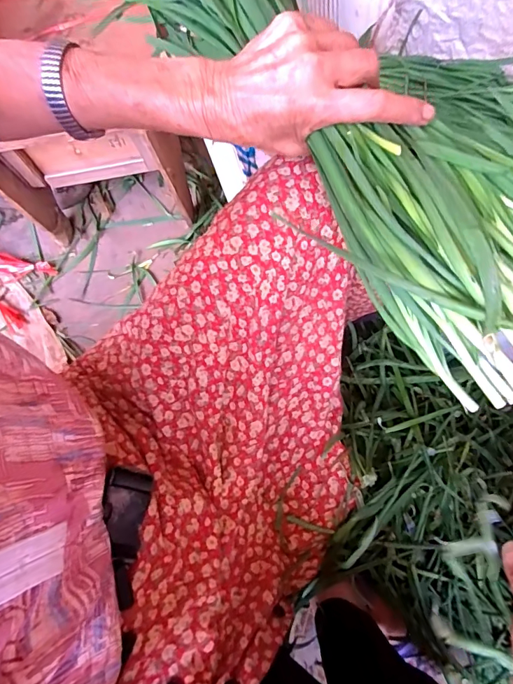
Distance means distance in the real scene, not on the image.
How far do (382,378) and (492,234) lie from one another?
363 mm

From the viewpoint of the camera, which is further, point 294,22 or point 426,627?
point 426,627

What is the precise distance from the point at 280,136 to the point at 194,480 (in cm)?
31.7

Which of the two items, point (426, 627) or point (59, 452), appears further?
point (426, 627)

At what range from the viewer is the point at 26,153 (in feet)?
2.374

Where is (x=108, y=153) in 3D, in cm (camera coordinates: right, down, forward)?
(-26.0, -33.5, 73.4)

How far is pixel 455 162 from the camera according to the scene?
10.51 inches

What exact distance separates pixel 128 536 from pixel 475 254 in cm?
30.3

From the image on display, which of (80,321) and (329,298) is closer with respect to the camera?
(329,298)

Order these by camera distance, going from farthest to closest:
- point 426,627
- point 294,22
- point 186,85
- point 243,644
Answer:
point 426,627 → point 243,644 → point 186,85 → point 294,22

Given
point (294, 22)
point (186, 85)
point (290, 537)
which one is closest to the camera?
point (294, 22)

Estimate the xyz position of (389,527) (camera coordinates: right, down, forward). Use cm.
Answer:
(17.6, 24.2, 55.2)

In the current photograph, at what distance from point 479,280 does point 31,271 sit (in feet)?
2.921

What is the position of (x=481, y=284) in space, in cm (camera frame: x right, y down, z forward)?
(13.4, -3.5, 24.3)

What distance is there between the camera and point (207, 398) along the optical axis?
1.354 feet

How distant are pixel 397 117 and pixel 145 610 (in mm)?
399

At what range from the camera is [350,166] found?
26.4cm

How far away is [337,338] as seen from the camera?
429 millimetres

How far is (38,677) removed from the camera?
0.647ft

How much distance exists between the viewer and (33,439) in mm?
240

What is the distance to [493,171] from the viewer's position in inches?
10.57

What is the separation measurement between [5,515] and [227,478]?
254mm

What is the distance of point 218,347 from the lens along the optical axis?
397 mm
